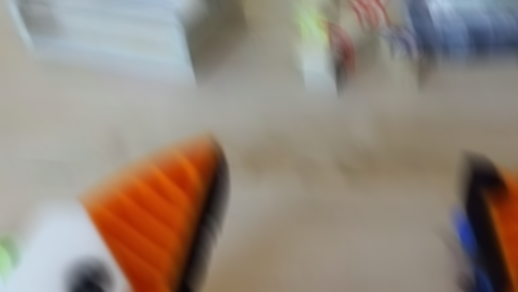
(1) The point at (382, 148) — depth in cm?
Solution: 42.1
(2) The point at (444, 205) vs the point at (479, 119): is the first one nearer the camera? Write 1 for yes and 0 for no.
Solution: 1
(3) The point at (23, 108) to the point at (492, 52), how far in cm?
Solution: 41.9
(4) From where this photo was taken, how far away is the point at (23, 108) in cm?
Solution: 50.6
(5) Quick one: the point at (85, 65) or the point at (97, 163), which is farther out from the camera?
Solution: point at (85, 65)
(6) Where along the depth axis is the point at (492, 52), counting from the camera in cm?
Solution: 49.3
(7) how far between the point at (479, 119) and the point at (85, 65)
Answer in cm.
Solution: 36.3
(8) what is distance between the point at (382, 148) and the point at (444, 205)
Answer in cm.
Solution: 7.2
